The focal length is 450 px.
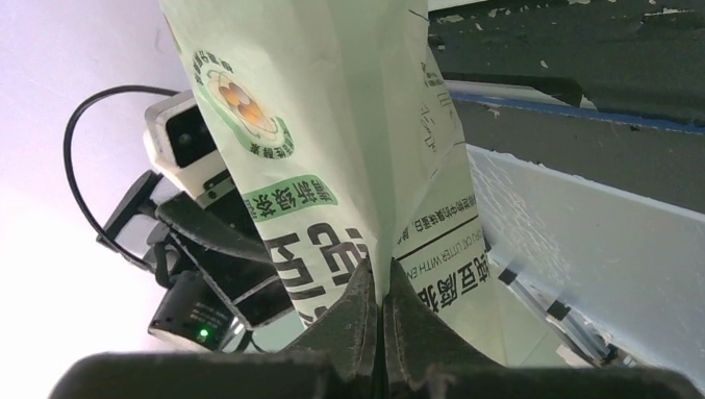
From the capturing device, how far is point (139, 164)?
0.776m

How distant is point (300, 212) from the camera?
162 millimetres

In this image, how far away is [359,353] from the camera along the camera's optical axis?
2.91 inches

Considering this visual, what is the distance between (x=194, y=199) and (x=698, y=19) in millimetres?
287

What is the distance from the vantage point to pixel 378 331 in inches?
3.48

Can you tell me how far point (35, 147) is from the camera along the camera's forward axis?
2.362 ft

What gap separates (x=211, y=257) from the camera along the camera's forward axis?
292mm

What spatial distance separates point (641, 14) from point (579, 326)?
62.0 centimetres

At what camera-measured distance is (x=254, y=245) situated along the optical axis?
0.906 feet

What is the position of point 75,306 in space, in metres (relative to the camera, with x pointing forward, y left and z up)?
(0.797, 0.475, -0.185)

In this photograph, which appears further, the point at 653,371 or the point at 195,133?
the point at 195,133

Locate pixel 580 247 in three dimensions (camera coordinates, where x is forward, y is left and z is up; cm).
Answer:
(37.2, -19.7, -4.1)

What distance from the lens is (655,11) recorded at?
0.444 feet

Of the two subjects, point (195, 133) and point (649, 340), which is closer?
point (195, 133)

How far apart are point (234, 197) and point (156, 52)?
20.45 inches

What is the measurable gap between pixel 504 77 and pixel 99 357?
0.797ft

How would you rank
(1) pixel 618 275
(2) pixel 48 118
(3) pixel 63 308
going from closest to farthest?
(1) pixel 618 275, (2) pixel 48 118, (3) pixel 63 308

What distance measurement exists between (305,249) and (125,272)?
0.761 m

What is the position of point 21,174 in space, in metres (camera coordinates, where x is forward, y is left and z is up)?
(0.723, 0.506, 0.038)

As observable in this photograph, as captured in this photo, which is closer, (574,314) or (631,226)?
(631,226)

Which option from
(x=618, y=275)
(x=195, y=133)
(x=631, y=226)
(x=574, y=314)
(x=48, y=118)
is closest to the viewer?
(x=631, y=226)

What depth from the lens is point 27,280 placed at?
0.762 meters

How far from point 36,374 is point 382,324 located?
944 millimetres
